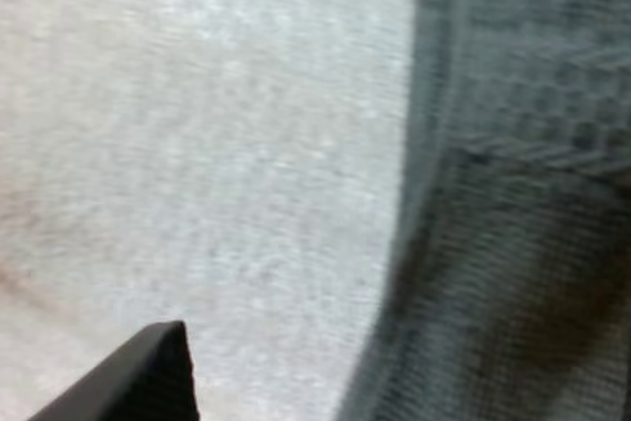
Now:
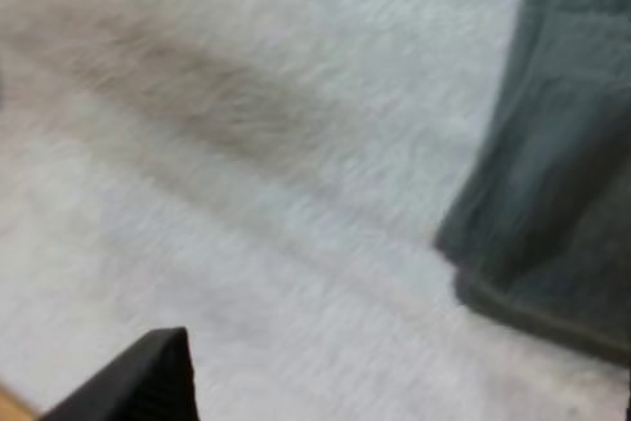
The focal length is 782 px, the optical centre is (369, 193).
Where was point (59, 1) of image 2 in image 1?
out of view
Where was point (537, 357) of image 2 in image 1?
out of view
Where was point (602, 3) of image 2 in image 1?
[543, 7]
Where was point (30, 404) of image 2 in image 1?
out of view
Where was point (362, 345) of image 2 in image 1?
out of view
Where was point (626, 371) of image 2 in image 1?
out of view
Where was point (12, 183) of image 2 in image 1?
out of view
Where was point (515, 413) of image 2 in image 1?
out of view
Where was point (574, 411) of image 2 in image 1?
out of view
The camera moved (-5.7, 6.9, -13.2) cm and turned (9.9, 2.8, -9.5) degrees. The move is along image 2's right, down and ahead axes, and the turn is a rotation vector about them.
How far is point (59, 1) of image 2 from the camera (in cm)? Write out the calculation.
In image 1: out of view, so can't triangulate
Depth by eye ≈ 45.9 cm
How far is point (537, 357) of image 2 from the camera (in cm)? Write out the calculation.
In image 1: out of view, so can't triangulate
Depth by eye ≈ 30.9 cm
